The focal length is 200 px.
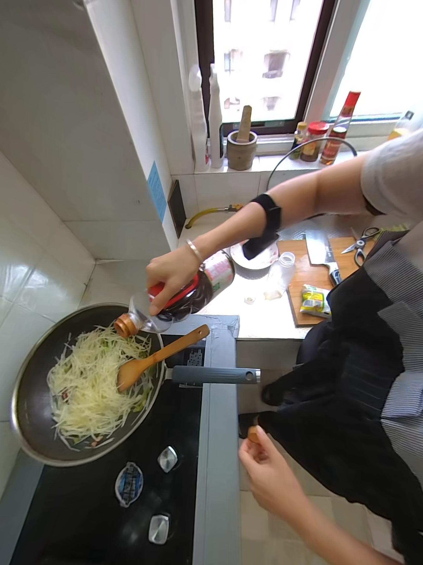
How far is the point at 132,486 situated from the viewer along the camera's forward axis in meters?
0.47

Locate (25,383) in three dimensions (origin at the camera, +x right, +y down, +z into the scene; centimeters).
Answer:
(-43.9, 23.8, 47.6)

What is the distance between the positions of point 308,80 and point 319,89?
2.24 inches

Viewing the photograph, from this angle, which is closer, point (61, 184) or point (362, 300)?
point (362, 300)

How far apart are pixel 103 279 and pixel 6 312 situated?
0.33 metres

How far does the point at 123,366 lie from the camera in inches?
20.60

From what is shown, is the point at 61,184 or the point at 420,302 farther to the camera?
the point at 61,184

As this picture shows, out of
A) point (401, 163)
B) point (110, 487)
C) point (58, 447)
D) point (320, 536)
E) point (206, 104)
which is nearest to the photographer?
point (401, 163)

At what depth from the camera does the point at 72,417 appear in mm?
462

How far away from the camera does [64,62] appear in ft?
1.14

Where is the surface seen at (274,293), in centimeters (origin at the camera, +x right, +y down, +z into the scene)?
(22.1, 4.0, 70.9)

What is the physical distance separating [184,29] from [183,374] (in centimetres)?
83.7

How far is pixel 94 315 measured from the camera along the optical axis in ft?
1.83

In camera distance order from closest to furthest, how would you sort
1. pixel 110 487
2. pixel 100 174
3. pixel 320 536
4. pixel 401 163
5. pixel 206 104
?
pixel 401 163
pixel 320 536
pixel 100 174
pixel 206 104
pixel 110 487

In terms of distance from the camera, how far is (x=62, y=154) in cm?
47.8

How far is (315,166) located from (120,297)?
0.88 metres

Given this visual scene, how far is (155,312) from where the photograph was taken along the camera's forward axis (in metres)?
0.29

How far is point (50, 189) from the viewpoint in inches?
21.66

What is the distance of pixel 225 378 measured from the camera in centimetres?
41.4

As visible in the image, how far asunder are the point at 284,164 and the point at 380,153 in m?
0.56

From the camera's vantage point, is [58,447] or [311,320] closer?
[58,447]

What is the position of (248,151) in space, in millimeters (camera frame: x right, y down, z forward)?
(123, -440, 674)

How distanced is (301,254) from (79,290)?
2.825ft
